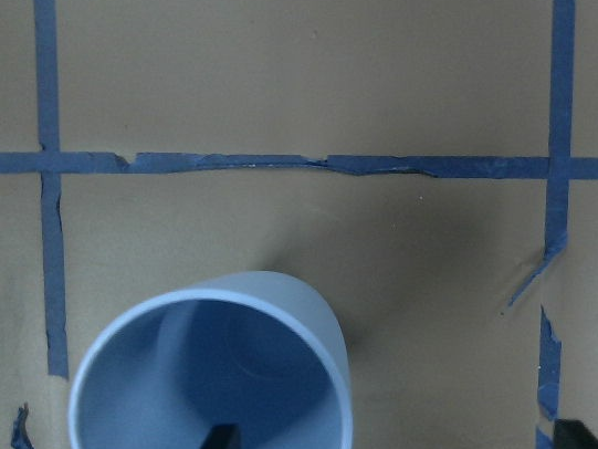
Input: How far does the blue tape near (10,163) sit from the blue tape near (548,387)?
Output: A straight line from the blue tape near (548,387) to the blue tape near (10,163) would be 27.3cm long.
